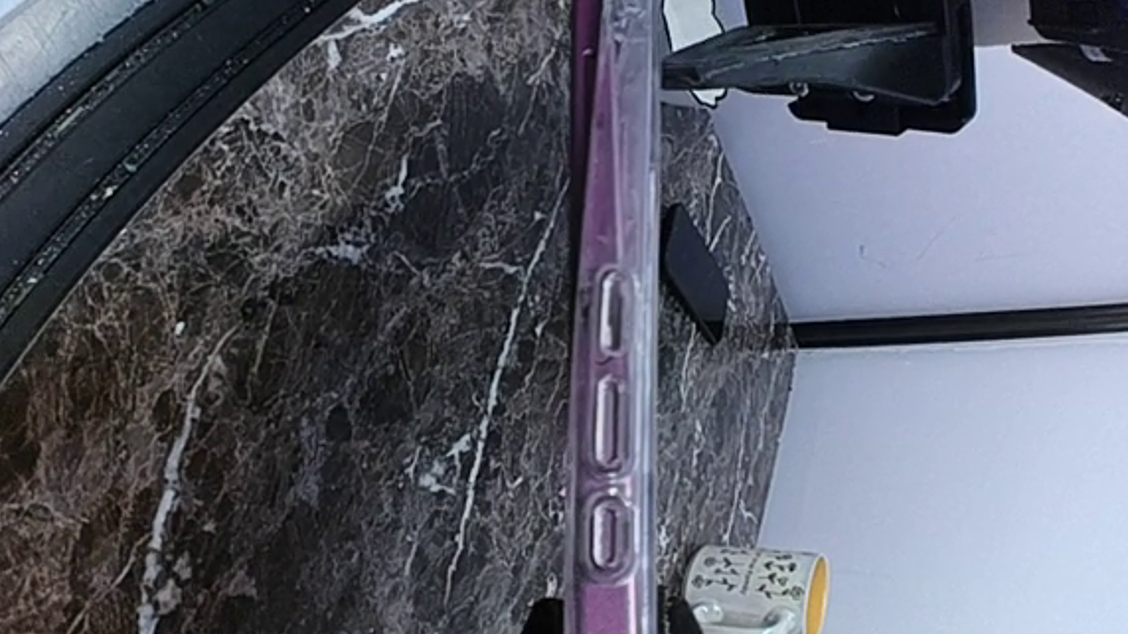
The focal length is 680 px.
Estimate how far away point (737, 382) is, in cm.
71.6
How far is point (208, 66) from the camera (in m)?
0.231
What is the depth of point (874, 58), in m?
0.147
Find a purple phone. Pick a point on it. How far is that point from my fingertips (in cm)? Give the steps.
Where the fingertips would meet: at (609, 624), depth ≈ 9.4 cm
Purple phone: at (611, 552), depth ≈ 7.2 cm
Ahead = object depth - fingertip depth = 7.2 - 9.4 = -2.2 cm
Right of the fingertips ≈ 0.0 cm
Down from the fingertips ≈ -2.1 cm
Distance = √(ahead² + right² + down²) = √((-2.2)² + 0.0² + (-2.1)²) = 3.0 cm
